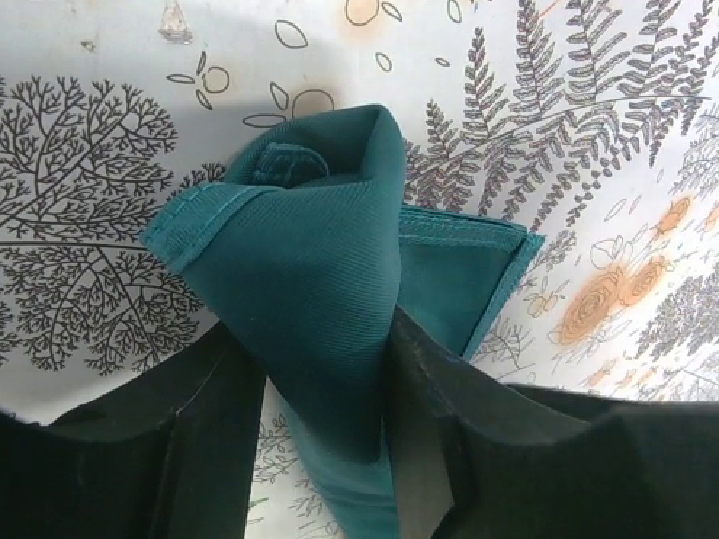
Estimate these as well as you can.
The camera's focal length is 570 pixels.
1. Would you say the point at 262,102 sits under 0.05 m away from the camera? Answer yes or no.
no
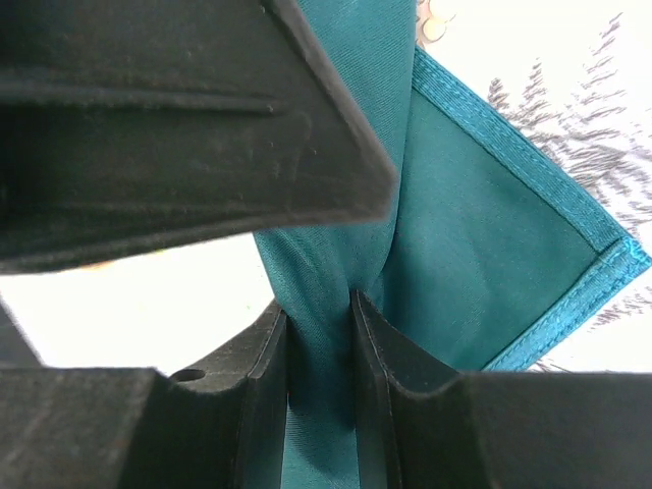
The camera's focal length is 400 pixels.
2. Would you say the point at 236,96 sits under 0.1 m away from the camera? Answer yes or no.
yes
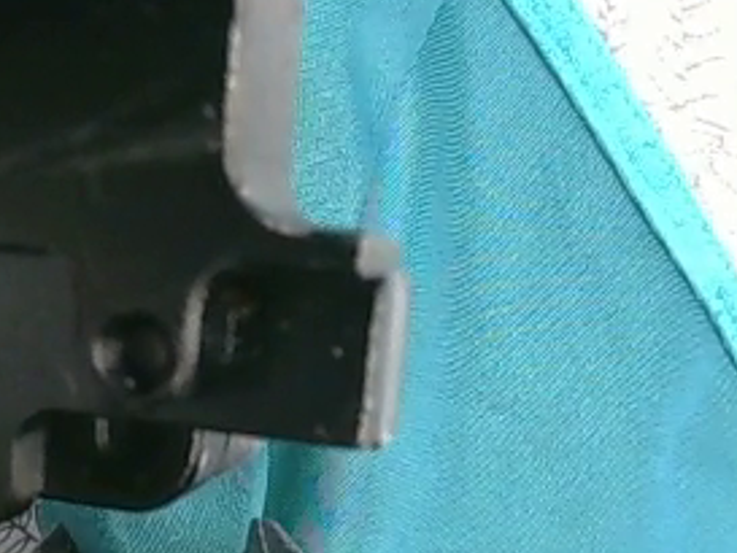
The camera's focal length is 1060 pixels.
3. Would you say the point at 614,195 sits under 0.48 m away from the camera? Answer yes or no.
yes
